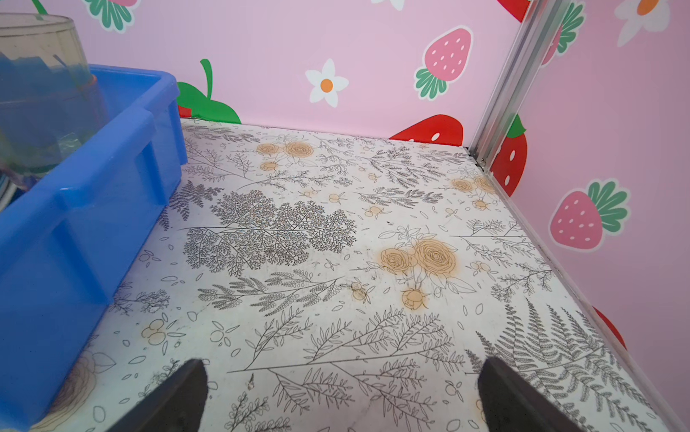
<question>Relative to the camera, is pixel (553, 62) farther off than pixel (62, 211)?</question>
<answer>yes</answer>
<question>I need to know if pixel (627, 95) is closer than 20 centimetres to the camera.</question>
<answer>no</answer>
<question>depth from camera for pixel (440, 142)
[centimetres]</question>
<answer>About 50.0 centimetres.</answer>
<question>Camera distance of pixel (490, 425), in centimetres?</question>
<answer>Close to 9.0 centimetres.</answer>
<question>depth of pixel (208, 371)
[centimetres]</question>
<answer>It's 17.6 centimetres away.</answer>
